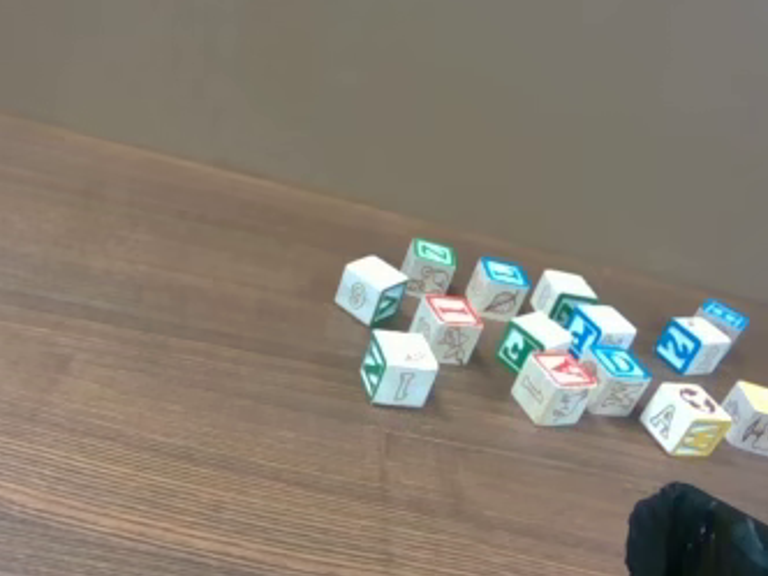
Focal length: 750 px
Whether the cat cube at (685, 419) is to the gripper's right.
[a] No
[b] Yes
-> b
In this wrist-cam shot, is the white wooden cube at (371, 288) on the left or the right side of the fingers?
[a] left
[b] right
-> b
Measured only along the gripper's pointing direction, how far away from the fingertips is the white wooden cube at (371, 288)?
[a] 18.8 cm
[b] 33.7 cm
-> b
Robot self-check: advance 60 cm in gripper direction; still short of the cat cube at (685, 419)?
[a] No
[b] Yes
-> a
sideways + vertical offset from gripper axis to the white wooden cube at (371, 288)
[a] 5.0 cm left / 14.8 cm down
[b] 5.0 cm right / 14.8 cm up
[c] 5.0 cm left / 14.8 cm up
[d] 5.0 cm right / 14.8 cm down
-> d
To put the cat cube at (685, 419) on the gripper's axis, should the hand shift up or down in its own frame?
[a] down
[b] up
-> a
